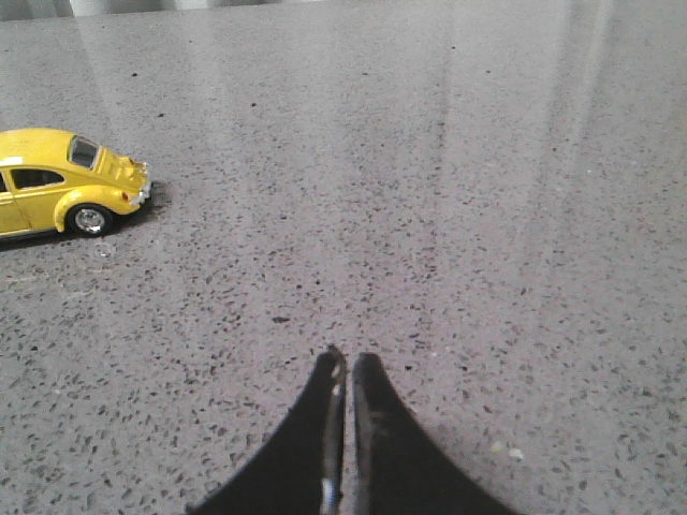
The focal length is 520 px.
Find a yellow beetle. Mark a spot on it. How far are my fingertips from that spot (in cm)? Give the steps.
Where the fingertips would meet: at (350, 388), depth ≈ 11.7 cm
Yellow beetle: at (62, 181), depth ≈ 22.5 cm
Forward = object depth − fingertip depth = 22.5 − 11.7 = 10.8 cm
Right of the fingertips ≈ -12.2 cm
Down from the fingertips ≈ -5.9 cm
Total distance = √(forward² + right² + down²) = √(10.8² + (-12.2)² + (-5.9)²) = 17.3 cm
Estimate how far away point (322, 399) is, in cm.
9.1
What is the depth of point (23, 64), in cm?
45.0
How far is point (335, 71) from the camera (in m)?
0.404
